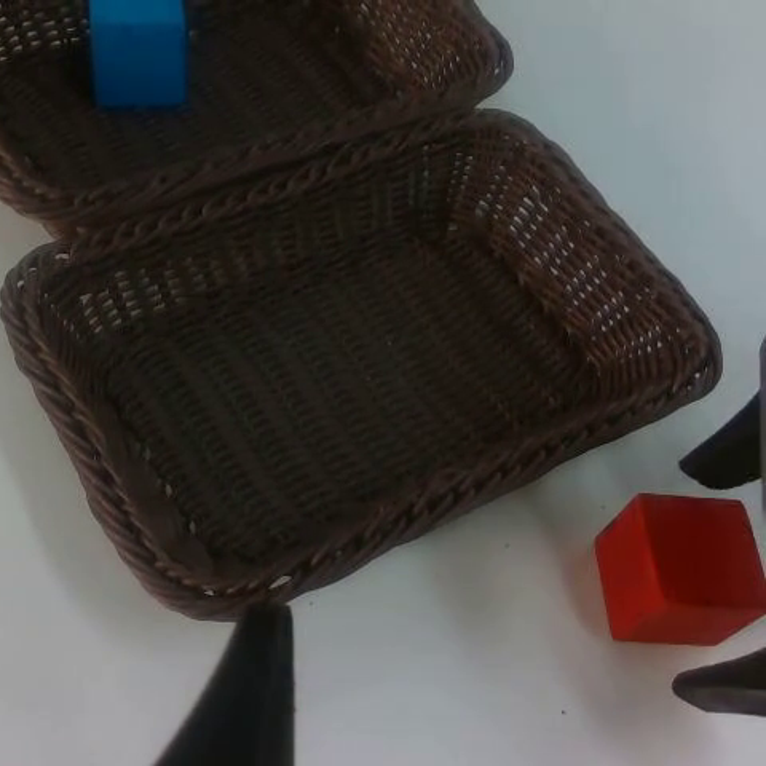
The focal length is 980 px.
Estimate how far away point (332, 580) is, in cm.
37.8
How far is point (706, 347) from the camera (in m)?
0.45
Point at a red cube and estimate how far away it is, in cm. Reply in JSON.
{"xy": [682, 567], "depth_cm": 40.6}
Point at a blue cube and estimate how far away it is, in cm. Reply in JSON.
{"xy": [136, 48], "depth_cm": 52.5}
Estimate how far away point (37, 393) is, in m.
0.40
